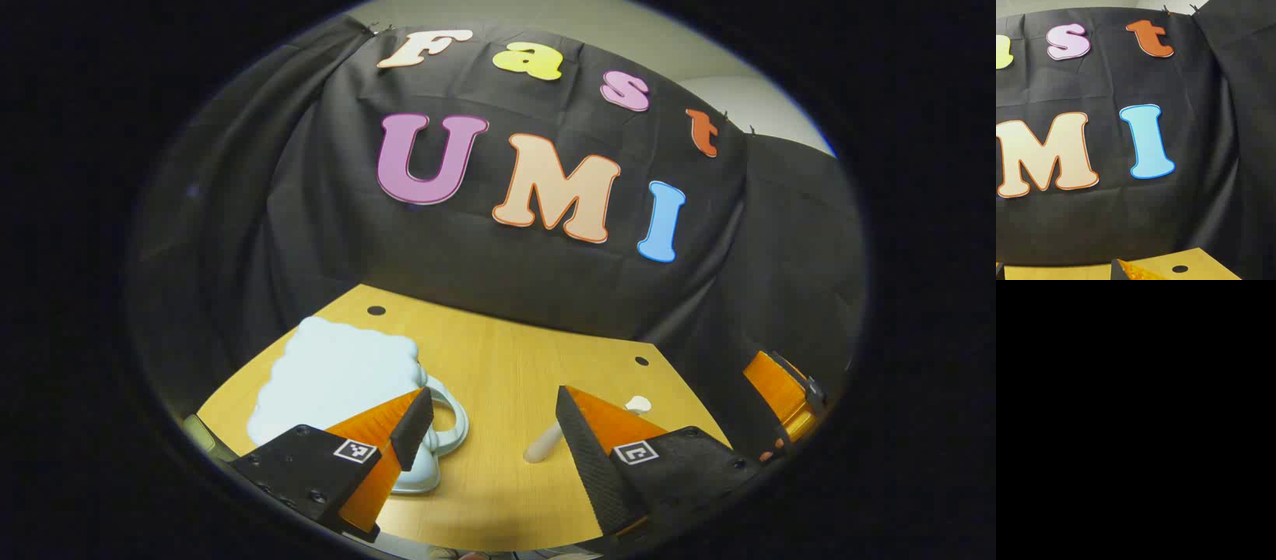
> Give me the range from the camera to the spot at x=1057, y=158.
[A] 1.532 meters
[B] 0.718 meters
B
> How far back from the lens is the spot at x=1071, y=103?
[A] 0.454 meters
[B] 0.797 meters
B
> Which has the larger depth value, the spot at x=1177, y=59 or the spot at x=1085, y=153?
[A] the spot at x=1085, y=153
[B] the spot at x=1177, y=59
B
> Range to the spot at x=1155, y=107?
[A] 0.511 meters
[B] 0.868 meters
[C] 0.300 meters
B
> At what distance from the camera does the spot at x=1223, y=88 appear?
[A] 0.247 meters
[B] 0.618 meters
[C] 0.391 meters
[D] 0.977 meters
D
